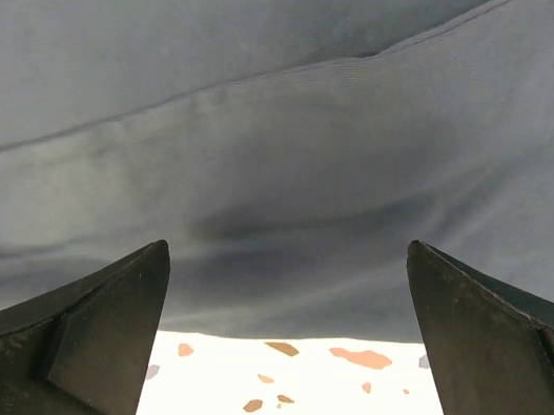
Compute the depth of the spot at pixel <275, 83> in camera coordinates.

14.7 cm.

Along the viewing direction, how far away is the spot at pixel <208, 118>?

15.6 cm.

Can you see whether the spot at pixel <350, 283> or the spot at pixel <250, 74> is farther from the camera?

The spot at pixel <350, 283>.

